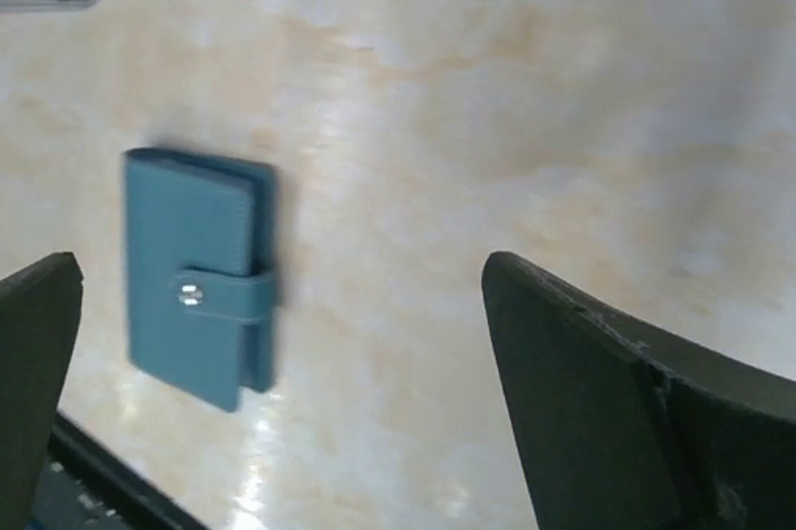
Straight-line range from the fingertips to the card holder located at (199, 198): 14.1 cm.
